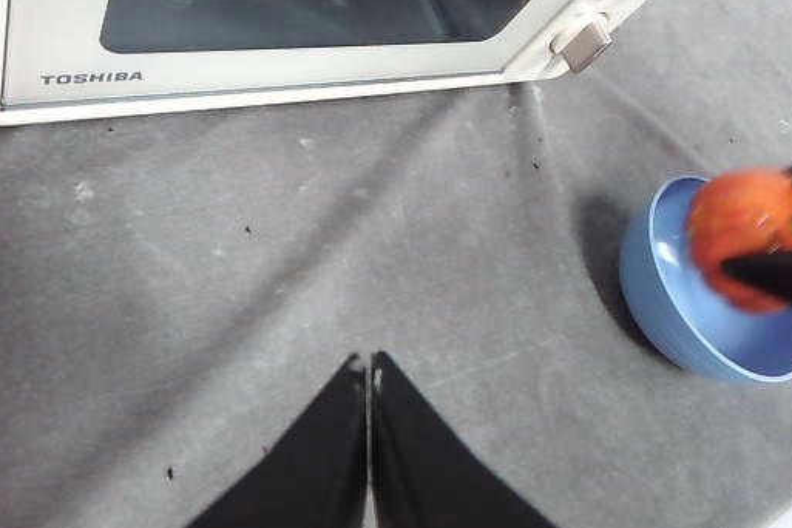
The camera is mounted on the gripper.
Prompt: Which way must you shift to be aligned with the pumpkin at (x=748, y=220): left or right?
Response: Right for the pumpkin at (x=748, y=220).

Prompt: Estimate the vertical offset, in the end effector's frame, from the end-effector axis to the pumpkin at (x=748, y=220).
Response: You'd move 5.8 centimetres down.

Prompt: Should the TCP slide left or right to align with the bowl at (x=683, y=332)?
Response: My answer: right.

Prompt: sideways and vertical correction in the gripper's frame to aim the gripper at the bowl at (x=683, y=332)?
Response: It's 18.3 centimetres right and 14.2 centimetres down in the gripper's frame.

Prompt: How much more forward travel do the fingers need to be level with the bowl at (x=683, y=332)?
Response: Close to 24.5 centimetres.

